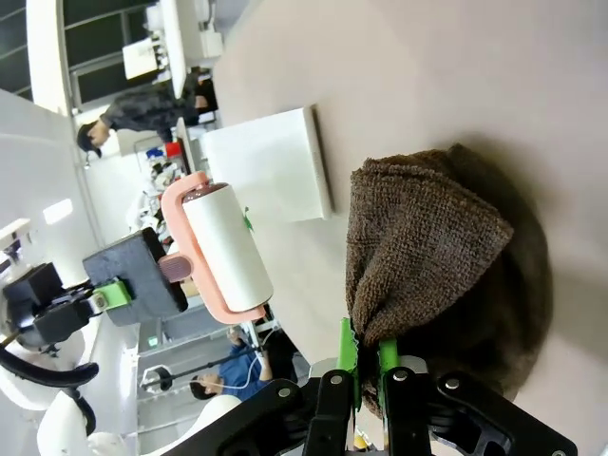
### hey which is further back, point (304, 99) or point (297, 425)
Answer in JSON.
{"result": "point (304, 99)"}

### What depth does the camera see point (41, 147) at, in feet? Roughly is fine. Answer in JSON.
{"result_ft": 11}

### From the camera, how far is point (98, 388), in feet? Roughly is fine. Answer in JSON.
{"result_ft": 10}

